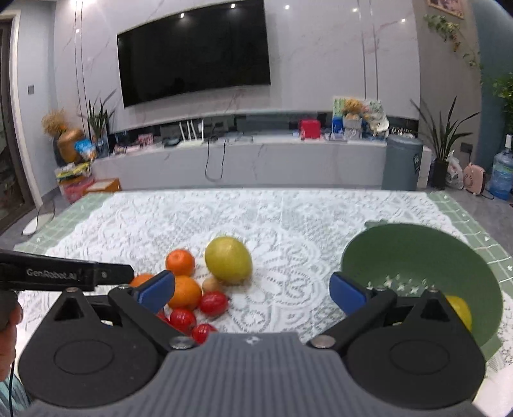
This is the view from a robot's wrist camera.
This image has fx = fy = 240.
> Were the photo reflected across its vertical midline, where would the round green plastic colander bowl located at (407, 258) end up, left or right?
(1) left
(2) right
1
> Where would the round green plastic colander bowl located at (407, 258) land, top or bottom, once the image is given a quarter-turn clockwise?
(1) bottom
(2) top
1
